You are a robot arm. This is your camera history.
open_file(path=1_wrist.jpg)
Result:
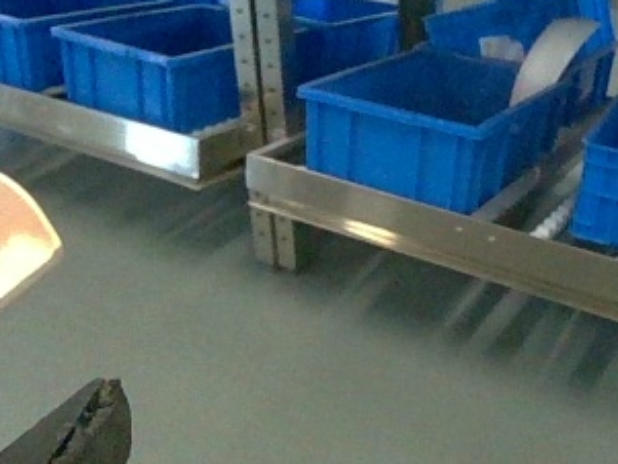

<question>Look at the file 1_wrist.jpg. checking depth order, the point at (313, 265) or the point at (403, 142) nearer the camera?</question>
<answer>the point at (403, 142)</answer>
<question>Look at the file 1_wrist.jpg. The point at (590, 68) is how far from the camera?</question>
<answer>1.8 m</answer>
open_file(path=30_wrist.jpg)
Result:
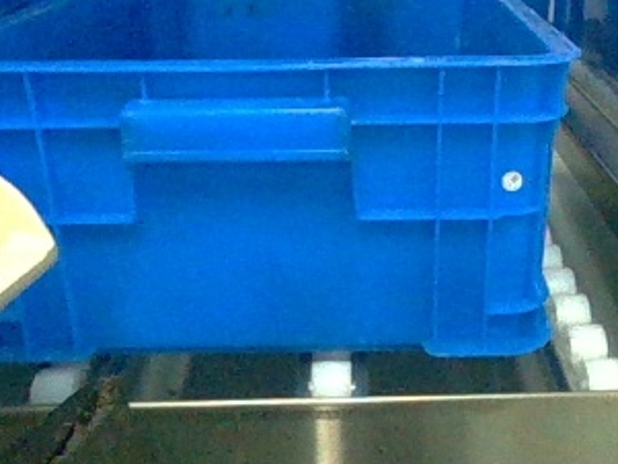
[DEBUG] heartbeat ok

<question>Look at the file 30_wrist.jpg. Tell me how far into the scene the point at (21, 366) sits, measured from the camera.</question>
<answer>0.5 m</answer>
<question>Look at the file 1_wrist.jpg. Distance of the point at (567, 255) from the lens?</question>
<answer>1.2 m</answer>
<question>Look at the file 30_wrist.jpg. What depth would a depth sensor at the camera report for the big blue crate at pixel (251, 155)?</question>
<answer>0.4 m</answer>
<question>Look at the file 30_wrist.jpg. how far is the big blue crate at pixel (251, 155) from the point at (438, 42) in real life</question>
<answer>0.4 m</answer>
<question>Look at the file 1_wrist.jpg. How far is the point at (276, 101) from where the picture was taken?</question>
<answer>1.6 m</answer>
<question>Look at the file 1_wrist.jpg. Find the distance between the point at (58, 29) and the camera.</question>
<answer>1.8 m</answer>
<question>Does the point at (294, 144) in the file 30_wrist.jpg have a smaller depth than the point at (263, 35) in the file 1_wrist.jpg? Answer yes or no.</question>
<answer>yes</answer>
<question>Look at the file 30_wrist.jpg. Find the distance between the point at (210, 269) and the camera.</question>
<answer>0.4 m</answer>
